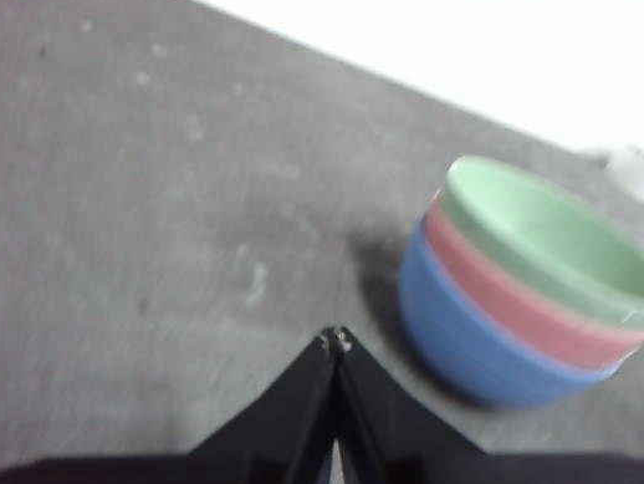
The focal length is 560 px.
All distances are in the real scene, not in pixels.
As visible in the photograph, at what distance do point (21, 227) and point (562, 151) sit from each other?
0.981m

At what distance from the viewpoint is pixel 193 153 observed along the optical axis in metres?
0.446

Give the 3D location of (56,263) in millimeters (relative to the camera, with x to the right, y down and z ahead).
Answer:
(-138, 11, 299)

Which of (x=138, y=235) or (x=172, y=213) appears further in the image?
(x=172, y=213)

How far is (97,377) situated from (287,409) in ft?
0.643

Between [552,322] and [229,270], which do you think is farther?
[229,270]

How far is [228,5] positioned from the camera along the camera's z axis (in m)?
0.764

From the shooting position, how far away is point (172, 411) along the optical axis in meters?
0.263

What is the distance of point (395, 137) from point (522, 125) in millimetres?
431

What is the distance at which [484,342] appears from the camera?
0.308 metres

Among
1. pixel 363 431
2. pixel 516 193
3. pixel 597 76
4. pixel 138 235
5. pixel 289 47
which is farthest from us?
pixel 597 76

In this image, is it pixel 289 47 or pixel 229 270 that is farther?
pixel 289 47

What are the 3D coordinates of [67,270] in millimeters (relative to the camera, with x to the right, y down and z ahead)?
(-132, 15, 299)

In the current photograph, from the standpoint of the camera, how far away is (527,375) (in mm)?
309

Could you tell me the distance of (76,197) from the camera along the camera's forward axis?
1.132 feet

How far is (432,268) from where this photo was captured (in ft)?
1.062

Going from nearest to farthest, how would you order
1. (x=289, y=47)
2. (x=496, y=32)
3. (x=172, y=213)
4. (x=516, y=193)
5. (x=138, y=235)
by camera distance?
(x=138, y=235), (x=172, y=213), (x=516, y=193), (x=289, y=47), (x=496, y=32)

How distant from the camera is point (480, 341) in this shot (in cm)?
30.8

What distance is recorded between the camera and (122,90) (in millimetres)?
472

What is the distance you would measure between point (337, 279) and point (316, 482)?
29.8 cm

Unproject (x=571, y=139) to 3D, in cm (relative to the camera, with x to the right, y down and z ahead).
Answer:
(47.4, -19.4, 106.5)

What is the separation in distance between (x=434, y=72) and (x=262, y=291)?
2.177ft

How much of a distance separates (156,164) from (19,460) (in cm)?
23.6
